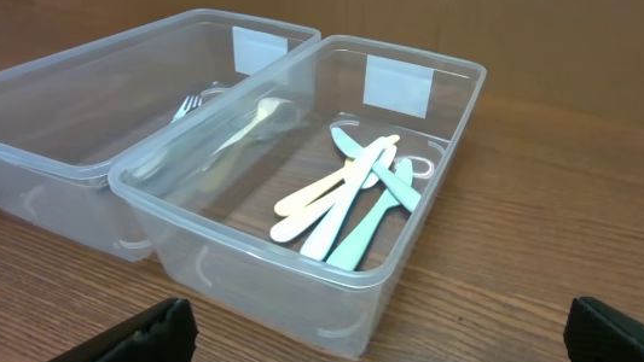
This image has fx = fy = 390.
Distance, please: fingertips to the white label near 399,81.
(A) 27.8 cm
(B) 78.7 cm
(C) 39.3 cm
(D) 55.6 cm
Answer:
(C)
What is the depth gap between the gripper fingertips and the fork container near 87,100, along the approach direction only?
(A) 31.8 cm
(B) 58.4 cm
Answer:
(A)
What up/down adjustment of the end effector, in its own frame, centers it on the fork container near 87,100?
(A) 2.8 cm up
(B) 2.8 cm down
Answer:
(B)
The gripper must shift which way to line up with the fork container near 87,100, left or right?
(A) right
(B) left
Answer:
(B)
